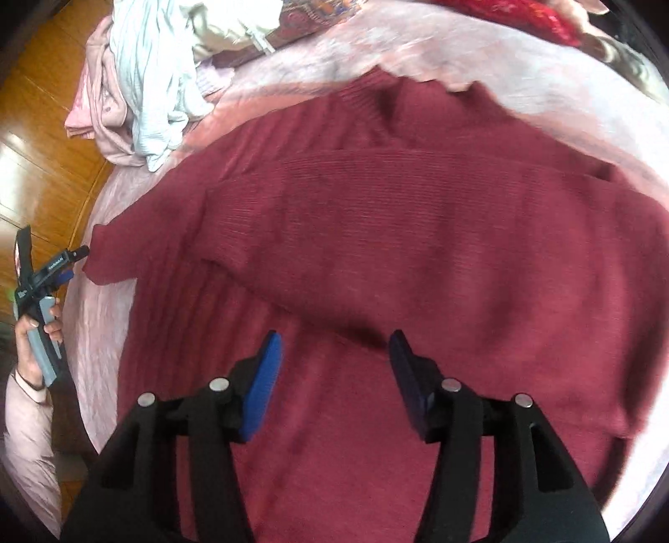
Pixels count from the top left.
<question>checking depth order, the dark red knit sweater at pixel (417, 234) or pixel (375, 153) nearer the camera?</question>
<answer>Of the dark red knit sweater at pixel (417, 234) and pixel (375, 153), the shallower in depth is the dark red knit sweater at pixel (417, 234).</answer>
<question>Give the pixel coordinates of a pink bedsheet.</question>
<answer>(522, 96)</answer>
